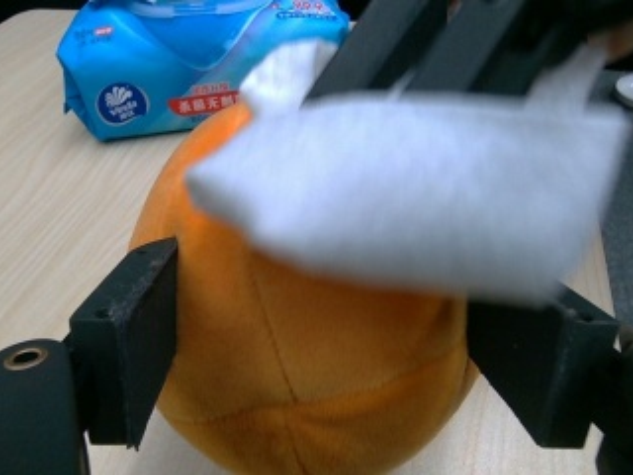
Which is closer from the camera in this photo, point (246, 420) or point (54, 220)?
point (246, 420)

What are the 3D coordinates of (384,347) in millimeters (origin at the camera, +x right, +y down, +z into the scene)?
(12, 20, 80)

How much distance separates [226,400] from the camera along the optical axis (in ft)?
0.27

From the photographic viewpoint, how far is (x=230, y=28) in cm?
26.7

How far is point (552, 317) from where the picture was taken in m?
0.07

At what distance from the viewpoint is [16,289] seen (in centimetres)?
22.1

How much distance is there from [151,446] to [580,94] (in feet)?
0.60

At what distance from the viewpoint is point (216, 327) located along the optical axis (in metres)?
0.08

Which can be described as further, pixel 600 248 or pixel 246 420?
pixel 600 248

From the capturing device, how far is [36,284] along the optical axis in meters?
0.22

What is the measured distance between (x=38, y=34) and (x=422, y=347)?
54.0 cm

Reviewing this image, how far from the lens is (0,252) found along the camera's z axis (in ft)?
0.79

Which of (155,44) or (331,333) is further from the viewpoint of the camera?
(155,44)

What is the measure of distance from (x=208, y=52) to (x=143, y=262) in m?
0.23

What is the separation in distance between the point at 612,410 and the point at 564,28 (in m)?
0.06

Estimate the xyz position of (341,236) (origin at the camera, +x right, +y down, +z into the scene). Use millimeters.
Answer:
(3, 0, 52)

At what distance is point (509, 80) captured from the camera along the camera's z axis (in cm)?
6.5

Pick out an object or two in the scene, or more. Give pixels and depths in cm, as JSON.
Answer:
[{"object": "wipe", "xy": [414, 194], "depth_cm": 5.0}, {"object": "ball", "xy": [297, 377], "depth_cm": 7.9}]
